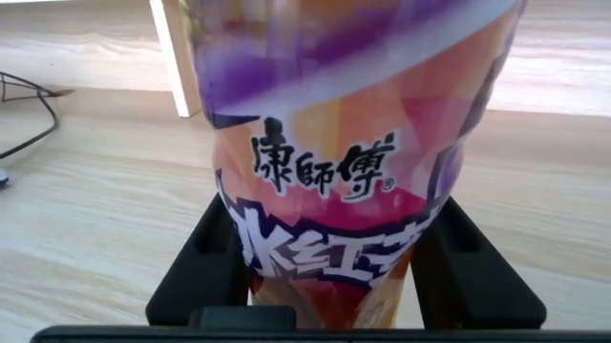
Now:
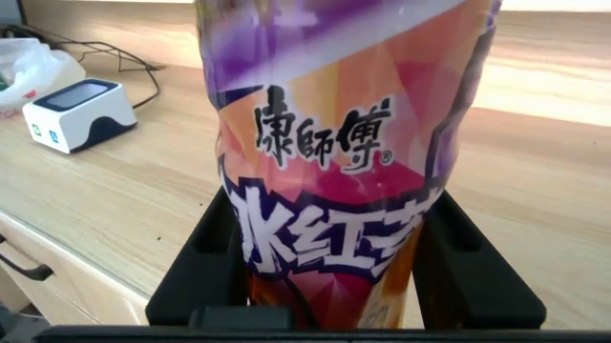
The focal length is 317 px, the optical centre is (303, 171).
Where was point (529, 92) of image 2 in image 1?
[533, 86]
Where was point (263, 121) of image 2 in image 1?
moved
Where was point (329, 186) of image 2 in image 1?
moved
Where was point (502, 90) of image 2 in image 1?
[501, 86]
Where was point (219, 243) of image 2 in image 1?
on the gripper
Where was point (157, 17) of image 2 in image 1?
[49, 28]
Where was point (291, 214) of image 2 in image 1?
moved
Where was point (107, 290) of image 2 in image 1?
out of view
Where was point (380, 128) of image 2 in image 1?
moved
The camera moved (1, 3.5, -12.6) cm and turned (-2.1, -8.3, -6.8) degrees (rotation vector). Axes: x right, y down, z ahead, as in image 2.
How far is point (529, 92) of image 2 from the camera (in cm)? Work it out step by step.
In image 1: (533, 86)
Lens distortion: small
With the camera's turn undone = (533, 86) rotated by (2.1, 8.3, 6.8) degrees = (626, 96)
Parallax in x = 626 - 529 = 97 px
Pixels from centre = 626 - 303 = 323 px
Depth = (focal length · move right - pixels from centre · move ahead) / parallax = (317 · 1 - 323 · (-12.6)) / 97 = (317 - (-4069.8)) / 97 = 4386.8 / 97 = 45.2 cm
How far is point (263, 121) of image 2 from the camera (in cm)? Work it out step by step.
In image 1: it moved, so can't triangulate
Estimated depth ≈ 6.1 cm
